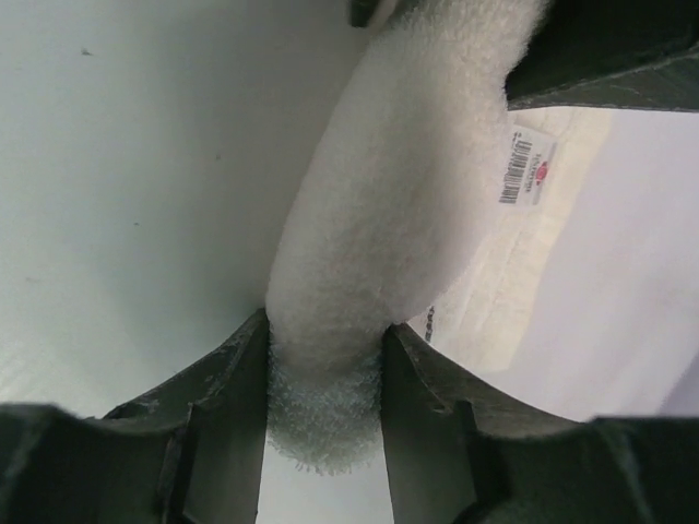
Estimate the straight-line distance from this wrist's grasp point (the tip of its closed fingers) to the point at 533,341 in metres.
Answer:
0.172

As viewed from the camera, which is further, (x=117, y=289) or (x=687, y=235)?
(x=687, y=235)

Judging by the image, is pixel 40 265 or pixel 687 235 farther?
pixel 687 235

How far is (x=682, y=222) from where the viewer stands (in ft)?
1.172

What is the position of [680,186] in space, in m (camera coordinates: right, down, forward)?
(0.228, -0.052, 0.332)

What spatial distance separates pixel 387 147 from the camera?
0.367 feet

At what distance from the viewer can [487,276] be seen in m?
0.211

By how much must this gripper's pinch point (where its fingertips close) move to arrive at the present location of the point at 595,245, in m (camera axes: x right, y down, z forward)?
(0.153, -0.027, 0.132)

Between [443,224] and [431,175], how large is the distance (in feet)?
0.045

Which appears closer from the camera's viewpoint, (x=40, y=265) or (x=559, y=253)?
(x=40, y=265)

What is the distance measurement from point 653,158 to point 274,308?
268mm

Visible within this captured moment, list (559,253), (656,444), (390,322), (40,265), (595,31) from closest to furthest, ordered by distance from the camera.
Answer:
(656,444), (595,31), (40,265), (390,322), (559,253)

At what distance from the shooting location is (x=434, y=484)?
67mm

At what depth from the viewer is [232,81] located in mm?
118

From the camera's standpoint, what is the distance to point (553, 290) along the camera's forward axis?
0.268 metres

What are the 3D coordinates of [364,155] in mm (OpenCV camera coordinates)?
(3, -25, 113)

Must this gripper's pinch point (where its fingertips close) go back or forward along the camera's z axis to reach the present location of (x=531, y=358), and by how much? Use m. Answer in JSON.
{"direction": "forward", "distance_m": 0.133}

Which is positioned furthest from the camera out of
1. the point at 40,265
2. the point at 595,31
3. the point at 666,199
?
the point at 666,199

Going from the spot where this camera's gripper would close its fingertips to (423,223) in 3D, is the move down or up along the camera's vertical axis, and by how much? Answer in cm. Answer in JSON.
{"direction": "up", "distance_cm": 2.7}

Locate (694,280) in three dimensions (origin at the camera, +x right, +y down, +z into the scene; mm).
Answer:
(311, 16, 435)

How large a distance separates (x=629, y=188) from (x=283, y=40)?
24.3 cm

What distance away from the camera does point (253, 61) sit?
12.0 centimetres

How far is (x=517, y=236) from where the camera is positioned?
21.4 cm

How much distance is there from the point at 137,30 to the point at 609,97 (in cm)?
10.1

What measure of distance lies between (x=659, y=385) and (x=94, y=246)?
1.839ft

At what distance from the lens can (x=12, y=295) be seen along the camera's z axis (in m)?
0.103

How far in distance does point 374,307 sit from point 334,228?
2.4 cm
